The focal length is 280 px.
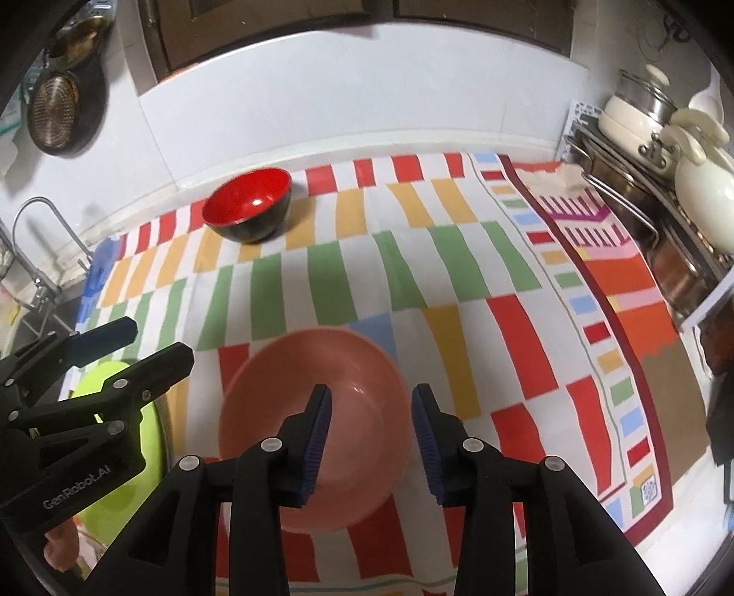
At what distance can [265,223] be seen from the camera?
0.956 ft

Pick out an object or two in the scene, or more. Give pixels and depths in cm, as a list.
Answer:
- striped cloth (413, 257): 30.1 cm
- pink bowl (358, 435): 19.3 cm
- red-and-black bowl (248, 206): 33.9 cm

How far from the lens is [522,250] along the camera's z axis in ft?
1.00

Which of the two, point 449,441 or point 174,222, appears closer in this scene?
point 449,441

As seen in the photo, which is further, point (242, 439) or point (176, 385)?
point (176, 385)

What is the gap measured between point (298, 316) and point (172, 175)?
0.38m

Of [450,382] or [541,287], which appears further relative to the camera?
[541,287]

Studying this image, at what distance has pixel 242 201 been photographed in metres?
0.34

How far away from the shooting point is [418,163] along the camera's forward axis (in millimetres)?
389

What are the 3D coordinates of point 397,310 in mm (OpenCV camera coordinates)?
(24, -5, 266)

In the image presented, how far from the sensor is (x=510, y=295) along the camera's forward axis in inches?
10.62

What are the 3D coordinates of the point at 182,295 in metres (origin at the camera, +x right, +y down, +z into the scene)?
(-0.234, -0.025, 0.295)

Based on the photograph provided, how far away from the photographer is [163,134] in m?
0.29

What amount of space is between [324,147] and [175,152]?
0.847 feet

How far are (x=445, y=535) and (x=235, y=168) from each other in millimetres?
542

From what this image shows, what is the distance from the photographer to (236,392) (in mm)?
177

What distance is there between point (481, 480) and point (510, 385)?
0.18 metres

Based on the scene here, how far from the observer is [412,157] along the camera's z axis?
1.277 ft
